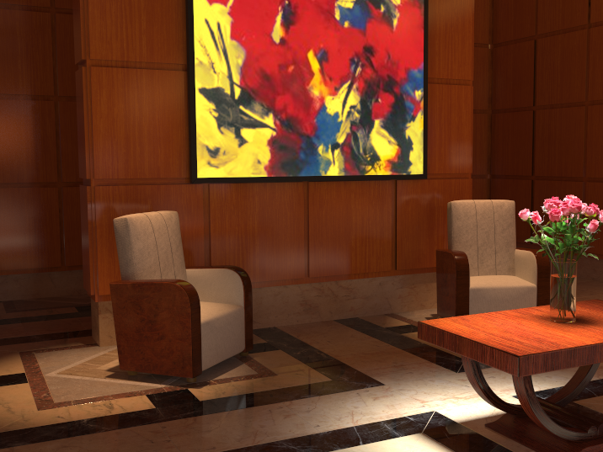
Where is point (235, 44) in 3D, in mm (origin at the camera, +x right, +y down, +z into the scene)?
(-472, -1308, 5414)

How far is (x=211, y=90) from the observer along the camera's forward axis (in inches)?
212

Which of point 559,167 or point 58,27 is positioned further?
point 559,167

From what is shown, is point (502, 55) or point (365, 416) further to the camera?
point (502, 55)

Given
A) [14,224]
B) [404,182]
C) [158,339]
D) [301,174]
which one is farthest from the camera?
[14,224]

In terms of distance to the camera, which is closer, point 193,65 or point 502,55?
point 193,65

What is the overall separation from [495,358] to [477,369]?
1.44ft

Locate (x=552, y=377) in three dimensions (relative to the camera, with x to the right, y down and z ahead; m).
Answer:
(1.49, 0.90, 4.35)

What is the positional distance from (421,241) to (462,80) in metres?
1.44

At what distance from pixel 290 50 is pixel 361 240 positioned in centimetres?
160

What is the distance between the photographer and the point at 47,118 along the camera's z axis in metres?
7.08

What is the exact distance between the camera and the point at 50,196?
23.4 feet

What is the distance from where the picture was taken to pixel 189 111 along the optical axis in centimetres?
532

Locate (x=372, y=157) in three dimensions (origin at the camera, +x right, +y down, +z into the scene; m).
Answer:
(0.57, -0.55, 5.95)

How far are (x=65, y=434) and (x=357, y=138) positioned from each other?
127 inches

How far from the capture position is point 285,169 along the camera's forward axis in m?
5.65

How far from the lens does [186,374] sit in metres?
4.35

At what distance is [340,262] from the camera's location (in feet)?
19.6

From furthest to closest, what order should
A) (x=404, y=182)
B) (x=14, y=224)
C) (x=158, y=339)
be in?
1. (x=14, y=224)
2. (x=404, y=182)
3. (x=158, y=339)

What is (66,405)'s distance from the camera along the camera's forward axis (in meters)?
4.05

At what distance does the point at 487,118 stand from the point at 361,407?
19.8 ft

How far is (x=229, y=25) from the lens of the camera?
5.39m

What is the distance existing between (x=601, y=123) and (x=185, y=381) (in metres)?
5.27
